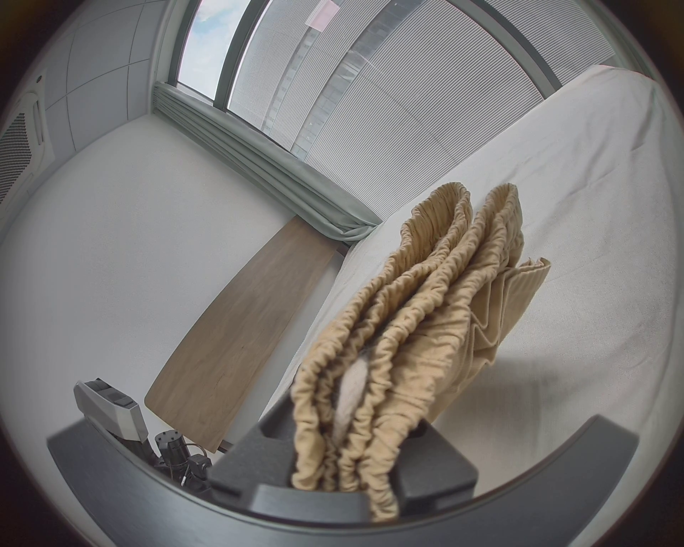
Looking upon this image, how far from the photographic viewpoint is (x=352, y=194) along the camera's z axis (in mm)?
1221

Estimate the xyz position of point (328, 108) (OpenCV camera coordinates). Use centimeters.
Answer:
(-7.7, -98.9, 87.3)

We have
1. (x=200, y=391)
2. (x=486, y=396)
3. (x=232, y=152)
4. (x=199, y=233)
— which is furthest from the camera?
(x=232, y=152)

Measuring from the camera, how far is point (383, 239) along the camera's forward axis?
0.916m

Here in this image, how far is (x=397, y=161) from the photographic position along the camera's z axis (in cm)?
96.1

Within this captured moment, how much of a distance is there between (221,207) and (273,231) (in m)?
0.397

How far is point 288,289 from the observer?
3.411 feet

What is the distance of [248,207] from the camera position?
1.170 meters

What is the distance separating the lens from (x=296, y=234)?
122.6 cm

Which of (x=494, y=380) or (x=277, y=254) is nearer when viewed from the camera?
(x=494, y=380)

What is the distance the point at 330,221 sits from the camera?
1.230 m

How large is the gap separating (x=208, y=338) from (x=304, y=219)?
94.2 centimetres

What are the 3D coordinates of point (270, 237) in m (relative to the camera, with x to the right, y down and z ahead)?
(-0.465, -0.240, 1.162)

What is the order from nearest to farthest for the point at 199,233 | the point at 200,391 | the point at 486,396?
the point at 486,396 → the point at 200,391 → the point at 199,233

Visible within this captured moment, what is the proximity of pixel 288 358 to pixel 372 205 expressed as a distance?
1081mm

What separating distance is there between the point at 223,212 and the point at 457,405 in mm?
1404

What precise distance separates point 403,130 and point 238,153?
1099mm

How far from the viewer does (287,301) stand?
39.55 inches

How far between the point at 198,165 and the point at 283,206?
0.769 meters

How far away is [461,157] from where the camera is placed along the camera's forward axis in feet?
2.616

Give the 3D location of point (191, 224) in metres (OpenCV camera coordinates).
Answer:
(-0.917, -0.304, 0.913)

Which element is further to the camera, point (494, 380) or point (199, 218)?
point (199, 218)

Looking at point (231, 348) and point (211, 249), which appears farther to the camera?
point (211, 249)
